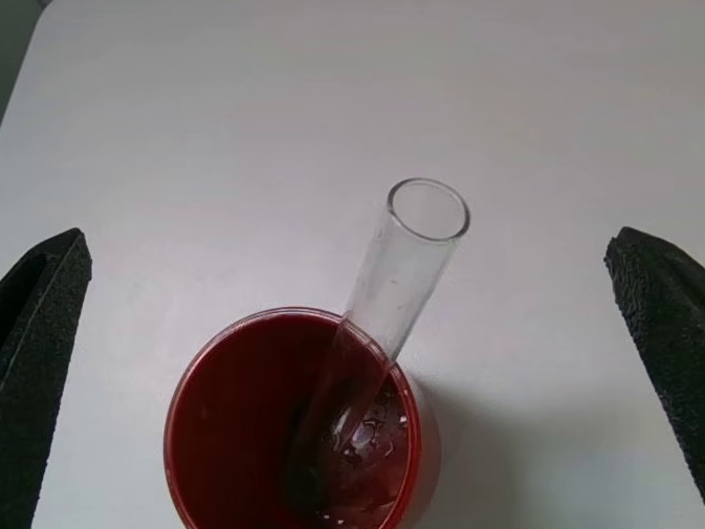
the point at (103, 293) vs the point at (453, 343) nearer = point at (453, 343)
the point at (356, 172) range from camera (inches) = 13.0
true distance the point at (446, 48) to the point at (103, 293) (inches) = 8.4
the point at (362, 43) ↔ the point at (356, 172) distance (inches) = 2.9
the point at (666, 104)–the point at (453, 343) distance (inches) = 5.5
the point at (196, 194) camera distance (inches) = 13.7
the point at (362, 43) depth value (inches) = 13.8
